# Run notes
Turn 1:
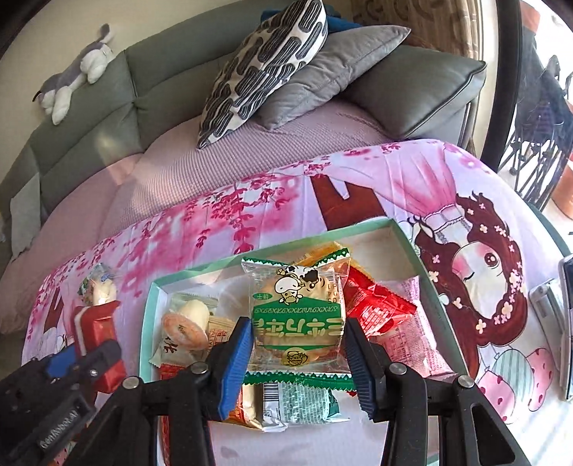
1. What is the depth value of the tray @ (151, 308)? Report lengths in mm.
237mm
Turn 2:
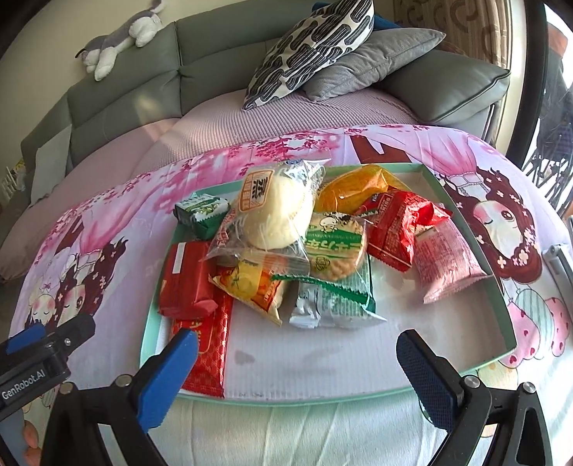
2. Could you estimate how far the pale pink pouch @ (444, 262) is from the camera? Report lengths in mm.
153mm
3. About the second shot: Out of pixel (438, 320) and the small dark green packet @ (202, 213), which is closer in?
pixel (438, 320)
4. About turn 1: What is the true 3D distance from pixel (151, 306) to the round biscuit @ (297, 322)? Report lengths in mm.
212mm
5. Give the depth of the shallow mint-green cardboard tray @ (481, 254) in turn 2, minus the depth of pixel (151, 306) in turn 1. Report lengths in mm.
-82mm
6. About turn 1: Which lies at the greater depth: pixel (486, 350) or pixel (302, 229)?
pixel (302, 229)
